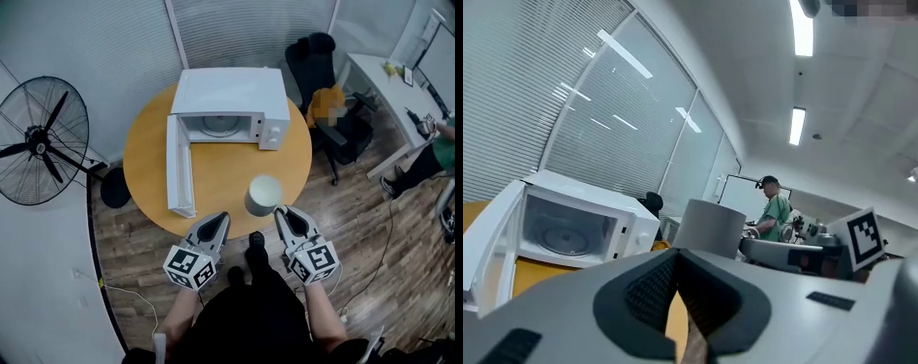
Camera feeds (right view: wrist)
1. The spot at pixel (737, 244) is how far from the camera? Report lengths in inches. Round it.
7 in
2. The cup at (709, 228) is how far from the camera? Report lengths in inches. Round it.
6 in
3. The spot at pixel (583, 247) is how far from the camera? Report lengths in inches. Round it.
17 in
4. The spot at pixel (758, 166) is how far from the camera? Report lengths in inches. Round it.
166 in
